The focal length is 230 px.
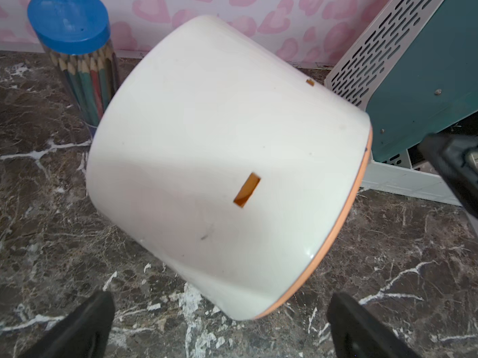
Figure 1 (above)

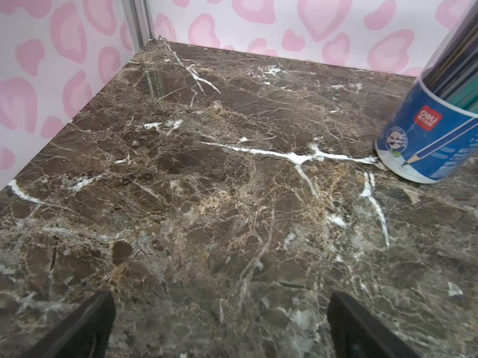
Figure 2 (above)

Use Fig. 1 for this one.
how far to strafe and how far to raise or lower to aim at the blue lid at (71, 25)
Left: 13.8 cm, up: 10.9 cm
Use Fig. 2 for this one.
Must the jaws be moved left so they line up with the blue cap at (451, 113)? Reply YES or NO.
NO
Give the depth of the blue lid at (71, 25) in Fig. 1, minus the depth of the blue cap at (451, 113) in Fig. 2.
4.6 cm
